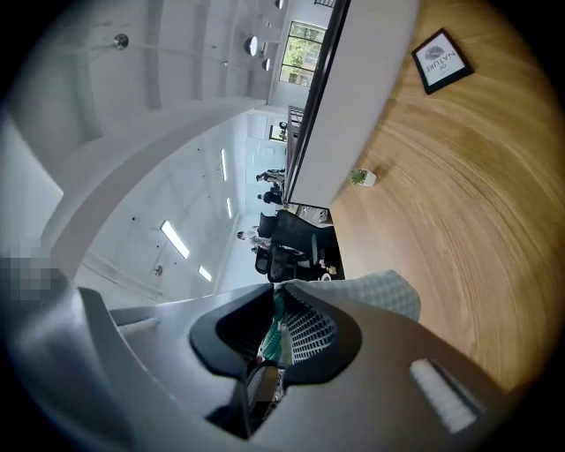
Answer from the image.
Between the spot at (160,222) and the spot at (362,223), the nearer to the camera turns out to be the spot at (362,223).
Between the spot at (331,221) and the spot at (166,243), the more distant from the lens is the spot at (166,243).
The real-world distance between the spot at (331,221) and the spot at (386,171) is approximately 1.48 m.
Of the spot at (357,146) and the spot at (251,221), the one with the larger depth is the spot at (251,221).
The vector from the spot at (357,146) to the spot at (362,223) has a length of 0.34 m.
